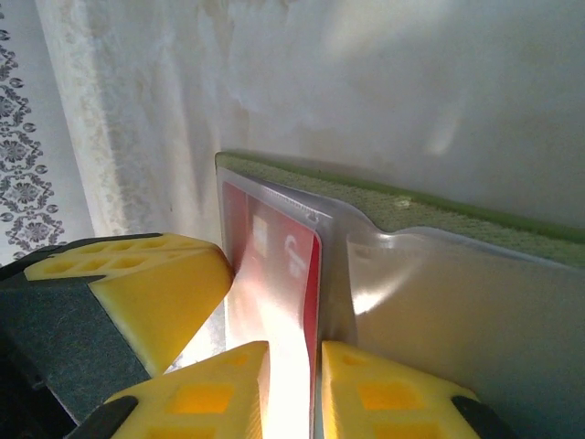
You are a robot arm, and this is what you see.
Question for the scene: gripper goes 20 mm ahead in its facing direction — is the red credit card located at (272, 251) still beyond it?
Yes.
